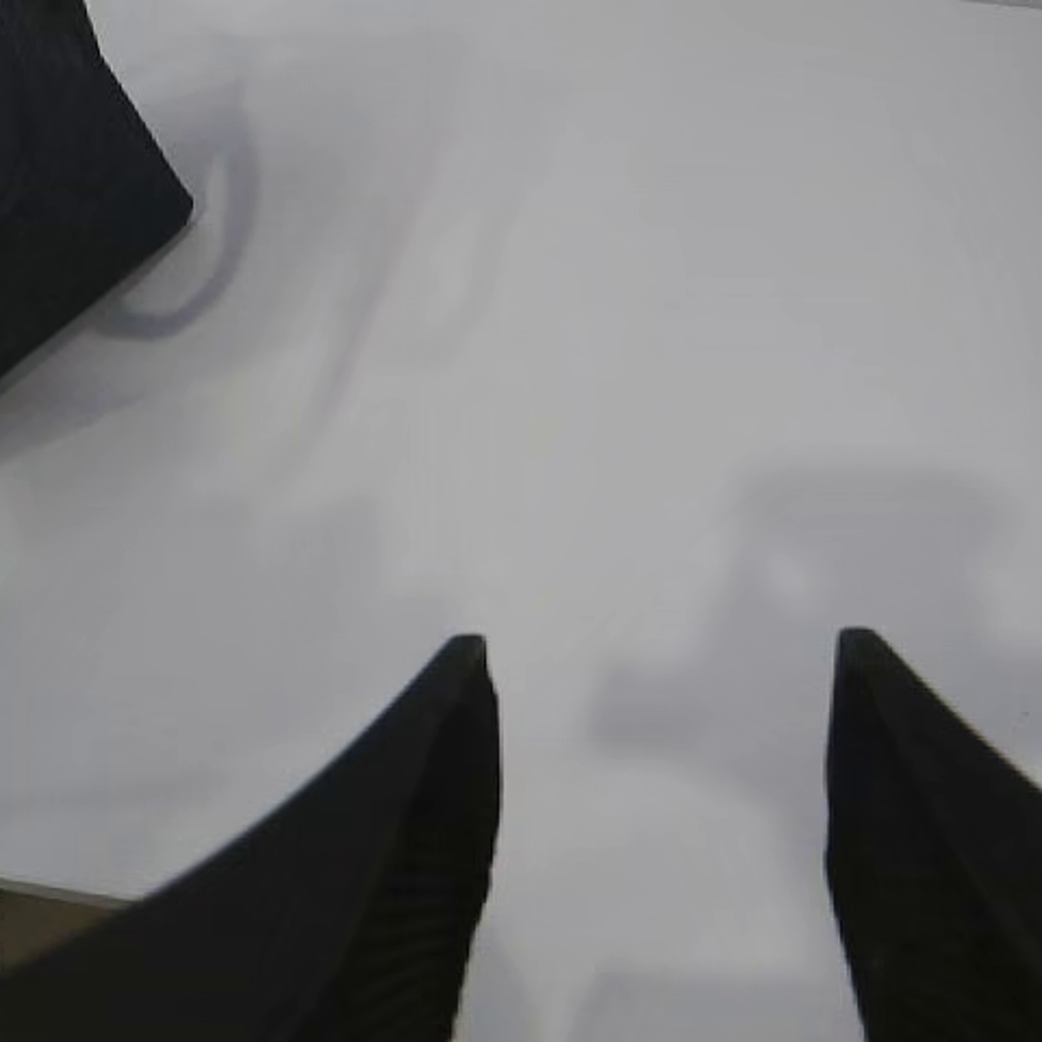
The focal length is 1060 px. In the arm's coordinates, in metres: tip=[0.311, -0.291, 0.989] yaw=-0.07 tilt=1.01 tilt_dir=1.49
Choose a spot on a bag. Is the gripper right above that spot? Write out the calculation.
Bag: pixel (79, 196)
Spot straight below the gripper: (627, 1005)
Gap right in the image: about -0.232 m
Gap up in the image: about 0.305 m
Image right, in the arm's axes = (cos(yaw), sin(yaw)) = (cos(-0.07), sin(-0.07)) = (0.998, -0.070)
Image up, in the arm's axes = (-sin(yaw), cos(yaw)) = (0.070, 0.998)
Move = gap right * image right + gap up * image up = -0.232 * (0.998, -0.070) + 0.305 * (0.070, 0.998) = (-0.210, 0.321) m
Goal = tip + move = (0.311, -0.291) + (-0.210, 0.321) = (0.101, 0.030) m
Length of the move = sqrt((-0.210)^2 + 0.321^2) = 0.384 m
Lined up (within 0.02 m)? 0.384 >= 0.02, so no
